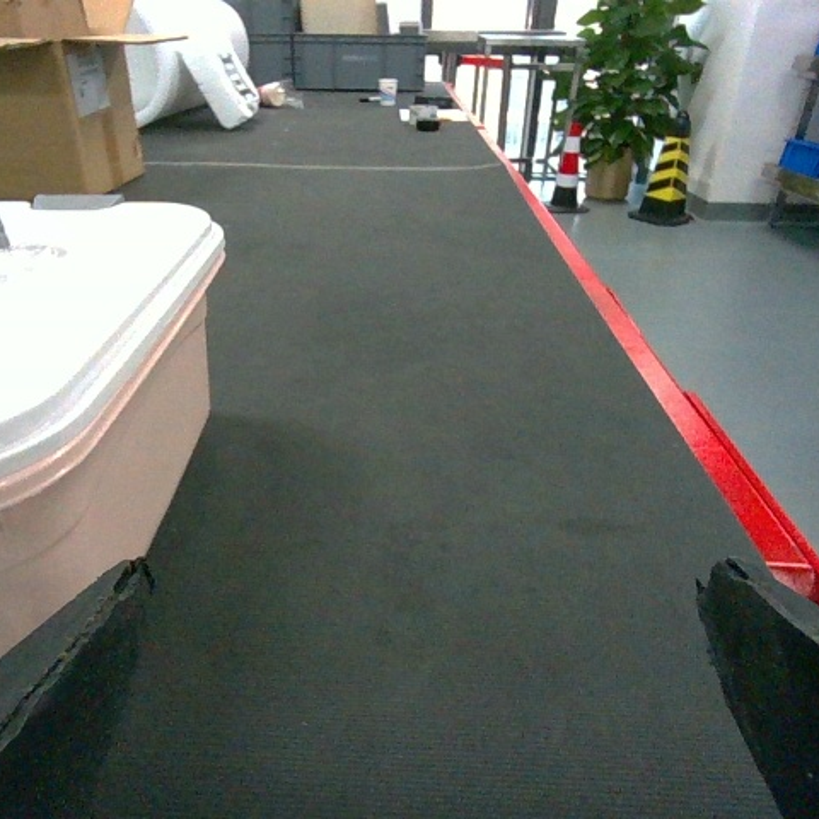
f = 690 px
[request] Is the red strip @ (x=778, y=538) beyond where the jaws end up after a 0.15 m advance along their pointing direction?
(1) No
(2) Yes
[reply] 2
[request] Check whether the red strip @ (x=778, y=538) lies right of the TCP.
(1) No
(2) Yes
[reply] 2
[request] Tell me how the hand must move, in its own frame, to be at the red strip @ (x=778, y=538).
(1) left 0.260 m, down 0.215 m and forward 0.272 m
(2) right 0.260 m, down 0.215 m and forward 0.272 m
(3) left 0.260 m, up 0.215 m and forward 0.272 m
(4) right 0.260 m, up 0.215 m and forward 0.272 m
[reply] 2
